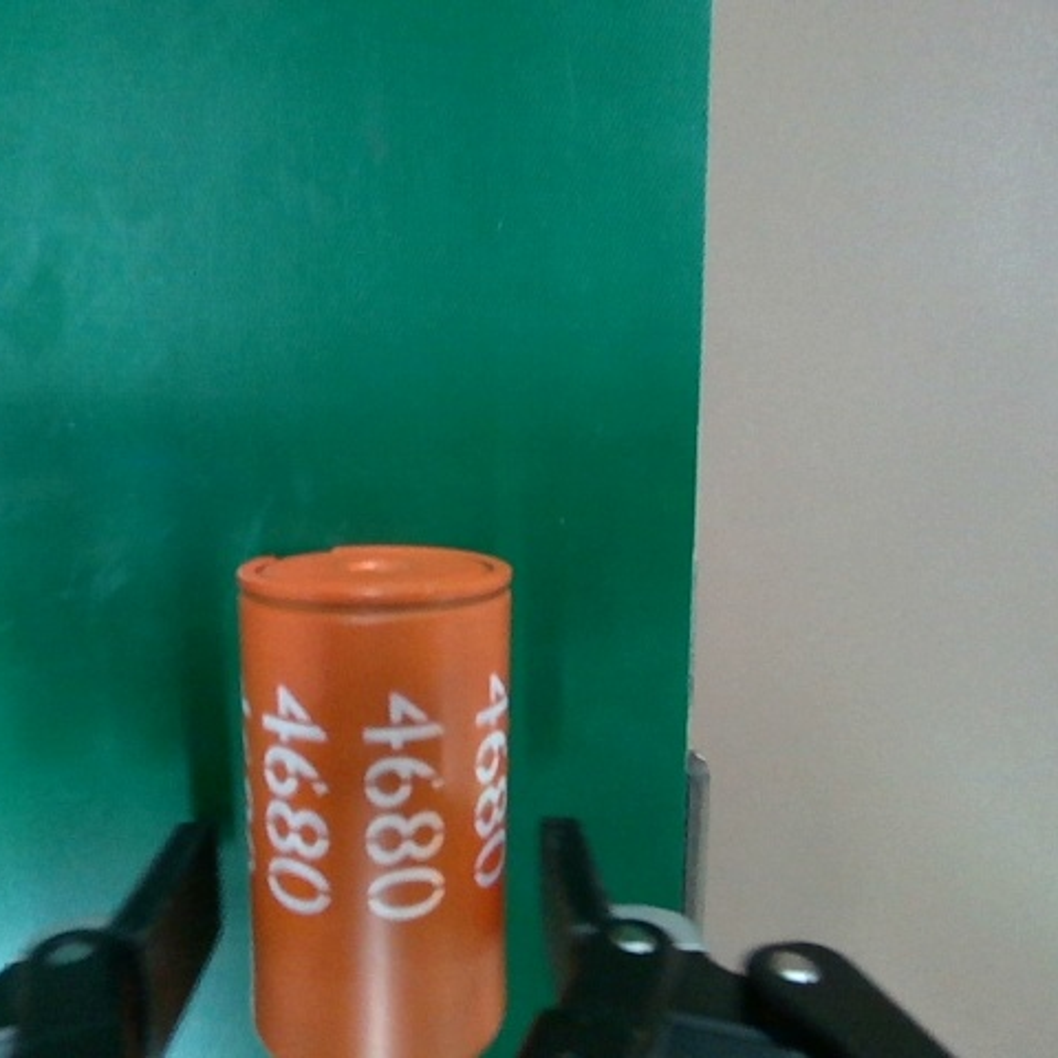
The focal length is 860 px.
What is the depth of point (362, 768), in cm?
11.7
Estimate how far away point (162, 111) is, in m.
0.140
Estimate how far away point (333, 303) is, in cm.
15.1
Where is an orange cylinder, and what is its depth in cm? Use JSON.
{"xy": [375, 649], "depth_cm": 11.3}
